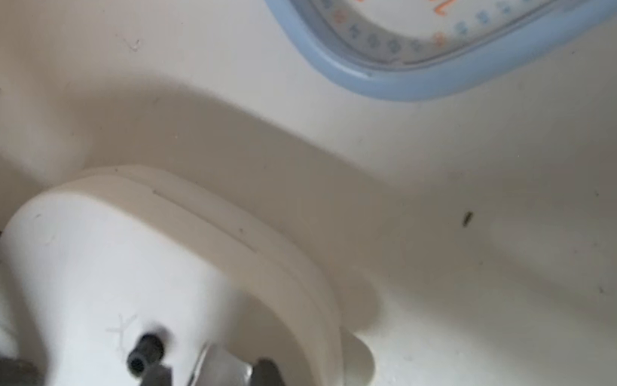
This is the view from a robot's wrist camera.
<question>How far does the spot at x=273, y=166 lie from the point of view of this shot, in centimetres? Roughly is fine.</question>
<answer>Depth: 14 cm.</answer>
<question>I want to know how far the spot at x=557, y=270 is from the spot at x=529, y=115. Answer in centimetres. Roughly is fine.</question>
<answer>Close to 3 cm.</answer>
<question>Given 30 cm, is the spot at x=466, y=228 nearer the camera than that? Return a boolean.</question>
<answer>true</answer>
<question>Let me know the depth of the spot at x=438, y=176. Answer in centimetres. Roughly is fine.</question>
<answer>It's about 14 cm away.</answer>
